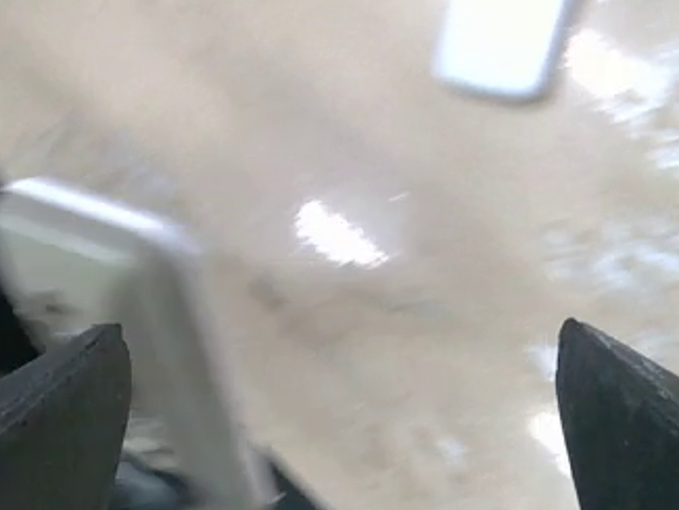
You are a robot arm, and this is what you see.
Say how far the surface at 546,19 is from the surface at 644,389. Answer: roughly 304 millimetres
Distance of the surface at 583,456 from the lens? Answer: roughly 128 millimetres
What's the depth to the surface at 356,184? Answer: roughly 433 millimetres
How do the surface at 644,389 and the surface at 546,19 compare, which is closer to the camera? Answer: the surface at 644,389
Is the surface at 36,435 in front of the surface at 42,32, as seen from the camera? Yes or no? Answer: yes
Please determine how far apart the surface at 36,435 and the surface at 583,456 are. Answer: roughly 80 millimetres
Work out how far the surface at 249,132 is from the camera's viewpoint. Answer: roughly 462 millimetres
